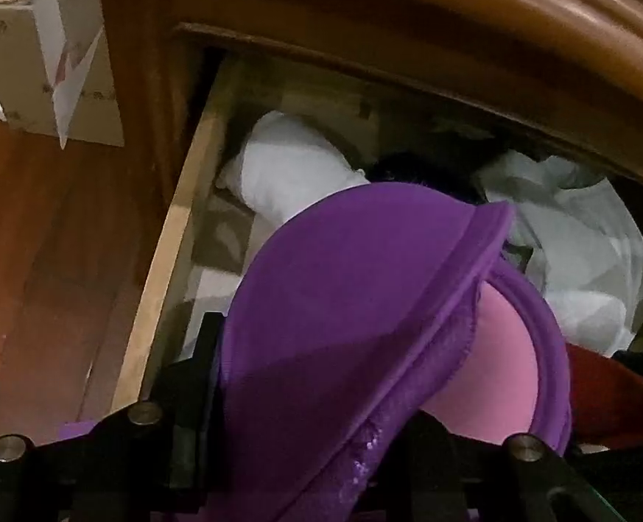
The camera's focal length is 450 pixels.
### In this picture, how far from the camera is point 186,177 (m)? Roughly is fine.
0.21 m

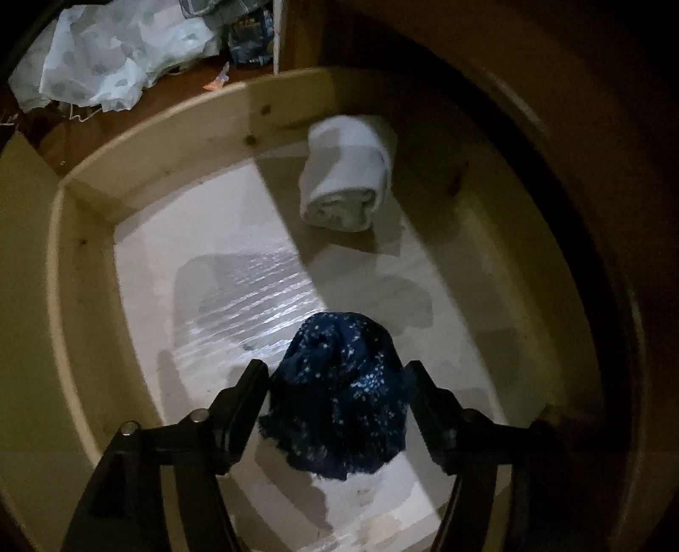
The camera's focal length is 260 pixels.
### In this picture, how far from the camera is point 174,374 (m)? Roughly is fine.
0.14 m

